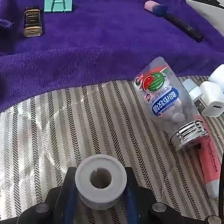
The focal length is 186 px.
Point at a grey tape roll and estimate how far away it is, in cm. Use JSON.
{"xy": [101, 181], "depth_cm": 10.6}
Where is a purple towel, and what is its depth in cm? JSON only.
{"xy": [87, 48], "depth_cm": 14.5}
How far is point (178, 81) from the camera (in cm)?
14.4
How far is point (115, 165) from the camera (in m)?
0.103
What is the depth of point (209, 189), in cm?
12.9
